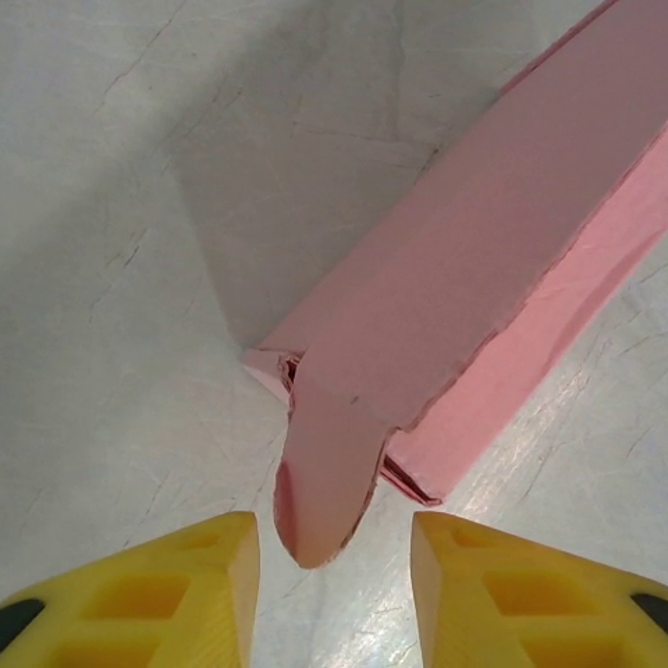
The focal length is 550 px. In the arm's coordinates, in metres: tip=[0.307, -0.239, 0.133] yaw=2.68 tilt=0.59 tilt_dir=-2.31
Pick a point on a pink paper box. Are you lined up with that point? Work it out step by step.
Pink paper box: at (419, 347)
Where the gripper would land: (334, 542)
Gap right in the image ≈ 0.009 m
Gap up in the image ≈ 0.032 m
Image right, in the arm's axes = (cos(yaw), sin(yaw)) = (cos(2.68), sin(2.68)) = (-0.895, 0.445)
Image up, in the arm's axes = (-sin(yaw), cos(yaw)) = (-0.445, -0.895)
Move = gap right × image right + gap up × image up = 0.009 × (-0.895, 0.445) + 0.032 × (-0.445, -0.895) = (-0.022, -0.025) m
Target = tip + move = (0.307, -0.239) + (-0.022, -0.025) = (0.285, -0.264) m
Length of the move = √((-0.022)² + (-0.025)²) = 0.033 m
Lined up (within 0.02 m)? 0.033 ≥ 0.02, so no
